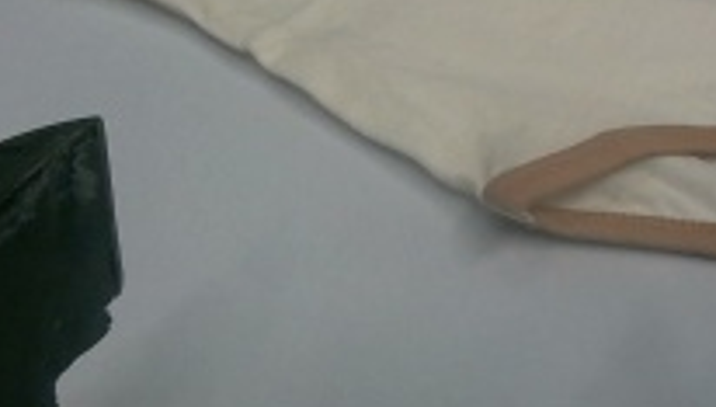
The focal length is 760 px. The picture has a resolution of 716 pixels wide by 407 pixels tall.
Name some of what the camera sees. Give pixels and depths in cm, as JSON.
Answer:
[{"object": "bodysuit", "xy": [582, 1], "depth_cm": 24.4}]

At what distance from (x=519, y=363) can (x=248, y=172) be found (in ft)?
0.281

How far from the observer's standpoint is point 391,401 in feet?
0.513

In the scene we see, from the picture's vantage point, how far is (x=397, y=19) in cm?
24.2

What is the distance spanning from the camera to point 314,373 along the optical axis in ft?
0.529

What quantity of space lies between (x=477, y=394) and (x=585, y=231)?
0.164ft

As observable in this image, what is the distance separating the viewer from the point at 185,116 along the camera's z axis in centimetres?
21.7

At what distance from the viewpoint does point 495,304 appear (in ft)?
0.557

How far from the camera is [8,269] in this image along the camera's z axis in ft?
0.232

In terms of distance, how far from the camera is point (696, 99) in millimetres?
209

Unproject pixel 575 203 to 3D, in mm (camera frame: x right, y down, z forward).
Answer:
(54, 0, 186)

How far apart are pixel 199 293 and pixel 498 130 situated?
0.089 m

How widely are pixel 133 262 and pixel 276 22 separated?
0.097m

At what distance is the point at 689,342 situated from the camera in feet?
0.526

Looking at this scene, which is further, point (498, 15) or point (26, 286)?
point (498, 15)

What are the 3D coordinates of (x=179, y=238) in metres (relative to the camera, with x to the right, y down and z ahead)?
(-0.043, 0.008, 0.188)

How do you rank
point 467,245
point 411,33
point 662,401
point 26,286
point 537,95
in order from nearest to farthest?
1. point 26,286
2. point 662,401
3. point 467,245
4. point 537,95
5. point 411,33

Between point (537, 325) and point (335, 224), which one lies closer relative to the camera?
point (537, 325)
